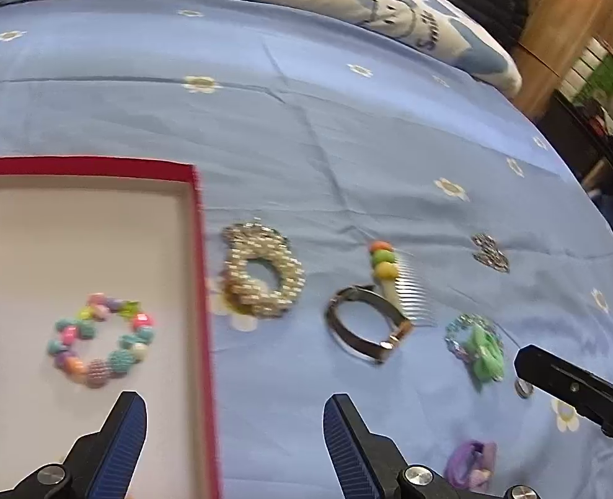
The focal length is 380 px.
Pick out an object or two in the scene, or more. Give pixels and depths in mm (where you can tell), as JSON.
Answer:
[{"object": "pearl scrunchie", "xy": [261, 280], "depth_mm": 269}, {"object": "coloured bead bracelet", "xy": [104, 339]}, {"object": "red-rimmed tray", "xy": [168, 257], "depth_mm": 251}, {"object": "metal bangle", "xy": [367, 320]}]

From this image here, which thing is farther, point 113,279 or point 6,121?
point 6,121

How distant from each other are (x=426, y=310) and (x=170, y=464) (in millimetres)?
235

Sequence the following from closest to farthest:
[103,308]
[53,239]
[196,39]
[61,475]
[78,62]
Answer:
[61,475], [103,308], [53,239], [78,62], [196,39]

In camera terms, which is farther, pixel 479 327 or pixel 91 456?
pixel 479 327

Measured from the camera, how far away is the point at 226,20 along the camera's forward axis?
0.621 metres

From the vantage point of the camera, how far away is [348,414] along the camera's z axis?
102 mm

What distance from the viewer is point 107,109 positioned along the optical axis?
0.340 metres

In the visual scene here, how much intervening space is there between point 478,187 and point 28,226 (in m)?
0.545

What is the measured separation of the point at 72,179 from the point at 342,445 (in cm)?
27.7

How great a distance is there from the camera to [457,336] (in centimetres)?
30.7

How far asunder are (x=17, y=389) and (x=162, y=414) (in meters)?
0.085

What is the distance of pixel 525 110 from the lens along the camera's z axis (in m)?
1.883

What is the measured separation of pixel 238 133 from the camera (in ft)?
1.245

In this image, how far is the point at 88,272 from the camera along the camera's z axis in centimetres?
21.9

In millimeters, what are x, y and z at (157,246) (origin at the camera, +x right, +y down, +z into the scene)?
(-104, -4, 254)

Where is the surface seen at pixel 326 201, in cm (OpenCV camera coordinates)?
(1.9, -4.5, 35.4)

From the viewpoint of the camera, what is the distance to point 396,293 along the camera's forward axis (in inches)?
12.05
